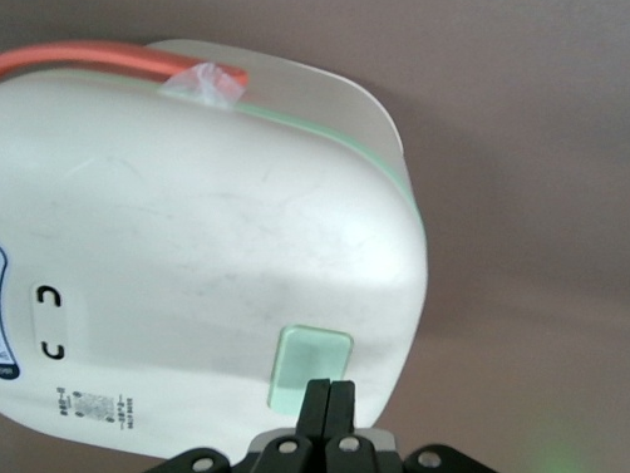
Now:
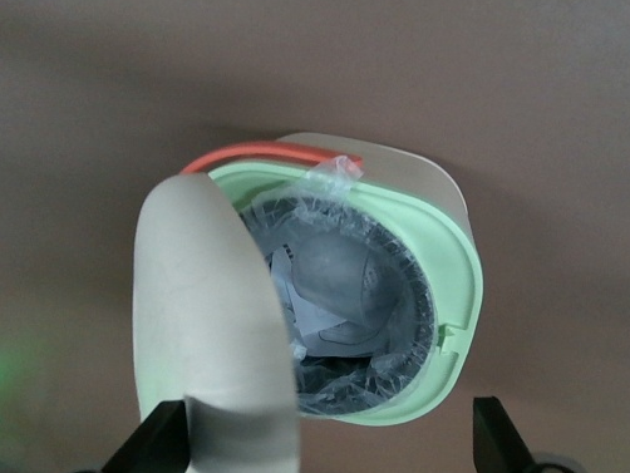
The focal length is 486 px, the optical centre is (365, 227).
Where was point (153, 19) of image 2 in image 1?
out of view
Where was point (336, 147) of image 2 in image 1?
[223, 60]
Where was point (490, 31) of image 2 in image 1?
out of view
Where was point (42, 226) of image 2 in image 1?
out of view
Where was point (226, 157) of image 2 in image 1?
[23, 64]
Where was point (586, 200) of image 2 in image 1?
[546, 137]
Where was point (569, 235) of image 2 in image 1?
[523, 180]
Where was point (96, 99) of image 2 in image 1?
out of view
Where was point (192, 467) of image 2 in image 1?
moved
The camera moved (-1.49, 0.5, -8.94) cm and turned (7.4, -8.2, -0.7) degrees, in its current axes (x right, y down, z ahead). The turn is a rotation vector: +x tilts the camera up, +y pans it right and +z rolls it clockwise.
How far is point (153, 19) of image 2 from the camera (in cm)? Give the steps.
Match in image 1: out of view, so can't triangulate
Depth ≈ 40.4 cm
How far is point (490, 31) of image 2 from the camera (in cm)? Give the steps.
Match in image 1: out of view, so can't triangulate
Depth ≈ 36.8 cm
